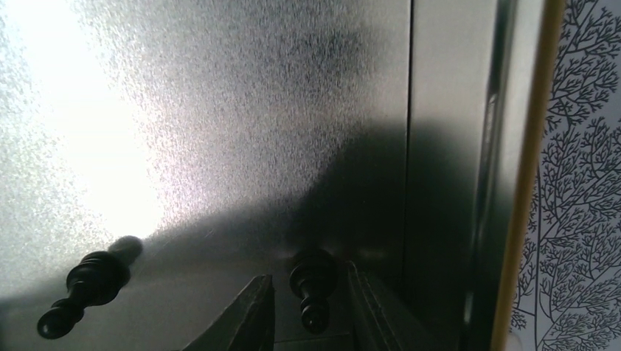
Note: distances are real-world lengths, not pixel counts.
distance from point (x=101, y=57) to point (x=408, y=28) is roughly 8 cm
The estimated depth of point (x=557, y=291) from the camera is 12 cm.
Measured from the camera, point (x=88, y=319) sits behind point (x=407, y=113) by 2 cm.
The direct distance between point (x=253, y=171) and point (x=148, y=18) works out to 5 cm.
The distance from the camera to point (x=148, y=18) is 8 cm.
